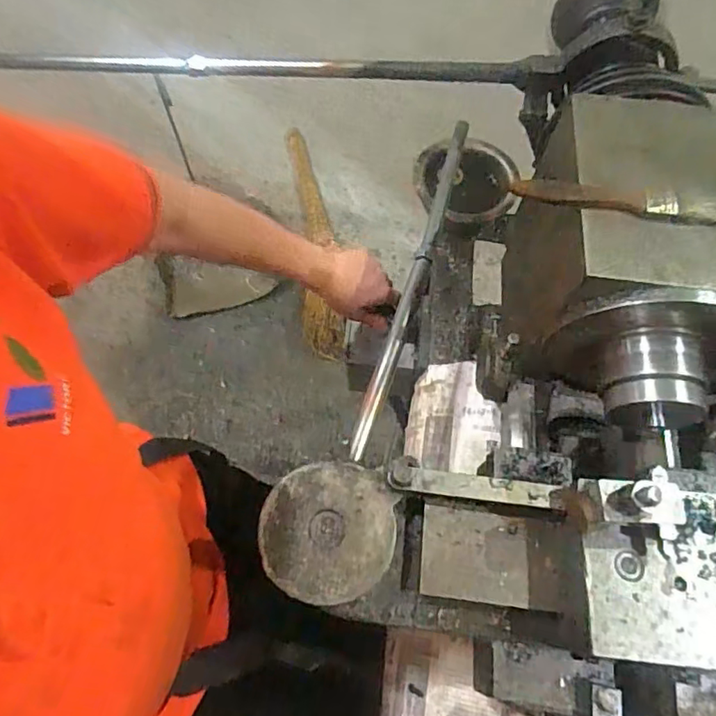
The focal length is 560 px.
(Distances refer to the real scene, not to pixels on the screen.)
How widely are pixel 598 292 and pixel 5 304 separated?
0.356 meters

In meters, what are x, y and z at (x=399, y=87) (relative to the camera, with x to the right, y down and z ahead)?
(0.123, -0.817, 1.638)

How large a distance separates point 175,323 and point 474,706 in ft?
4.006

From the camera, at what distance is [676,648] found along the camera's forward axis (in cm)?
37.3

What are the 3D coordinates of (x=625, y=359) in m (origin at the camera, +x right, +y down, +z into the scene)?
(0.197, 0.001, 0.412)

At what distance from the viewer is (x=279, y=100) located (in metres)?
1.870

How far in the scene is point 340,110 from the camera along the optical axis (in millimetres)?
1793

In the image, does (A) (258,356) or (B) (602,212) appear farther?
(A) (258,356)

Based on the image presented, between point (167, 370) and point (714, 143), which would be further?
point (167, 370)

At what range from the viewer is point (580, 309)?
0.401m

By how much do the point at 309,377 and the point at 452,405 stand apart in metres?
0.850

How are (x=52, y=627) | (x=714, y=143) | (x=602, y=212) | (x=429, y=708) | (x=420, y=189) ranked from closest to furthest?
(x=52, y=627) < (x=602, y=212) < (x=714, y=143) < (x=429, y=708) < (x=420, y=189)

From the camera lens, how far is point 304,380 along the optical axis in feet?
4.740

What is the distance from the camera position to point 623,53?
51.5 cm

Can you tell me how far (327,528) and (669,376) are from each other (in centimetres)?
26.7

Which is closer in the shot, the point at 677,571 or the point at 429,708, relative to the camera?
the point at 677,571

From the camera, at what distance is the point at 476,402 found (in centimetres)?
62.2

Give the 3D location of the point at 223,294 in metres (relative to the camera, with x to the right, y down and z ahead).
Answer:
(-0.374, -0.178, 1.526)

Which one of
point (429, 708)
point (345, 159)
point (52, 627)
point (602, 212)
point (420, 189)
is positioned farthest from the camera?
point (345, 159)

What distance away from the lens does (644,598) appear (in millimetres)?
385

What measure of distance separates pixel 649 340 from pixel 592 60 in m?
0.307

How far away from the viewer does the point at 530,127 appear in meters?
0.556

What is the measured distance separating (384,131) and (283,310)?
73.0cm
